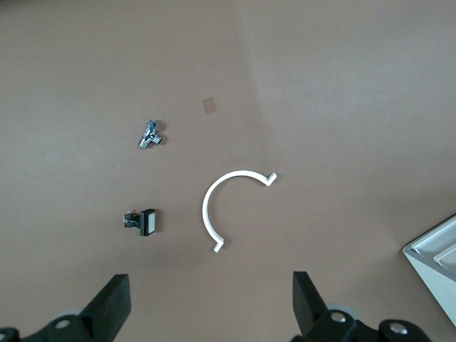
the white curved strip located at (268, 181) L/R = Right
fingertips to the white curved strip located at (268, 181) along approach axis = 38.4 centimeters
